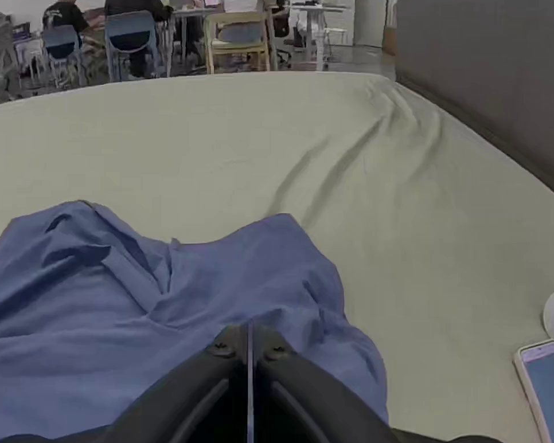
Please give distance of point x=2, y=61 from point x=18, y=312. Give it in mm. Just the number.
Answer: 3886
Please give distance of point x=415, y=52 from point x=323, y=78. Give it in mm. Just the number.
Answer: 373
Please give distance of point x=443, y=419 from point x=66, y=79. Give it in mm. Just the number.
Answer: 4567
whether point x=355, y=116 is farther from the viewer than point x=415, y=52
Answer: no
Which is the more faraway one, point x=443, y=419 or point x=323, y=78?
Answer: point x=323, y=78
Which one is more distant from the lens: point x=18, y=312 or point x=2, y=61?
Answer: point x=2, y=61
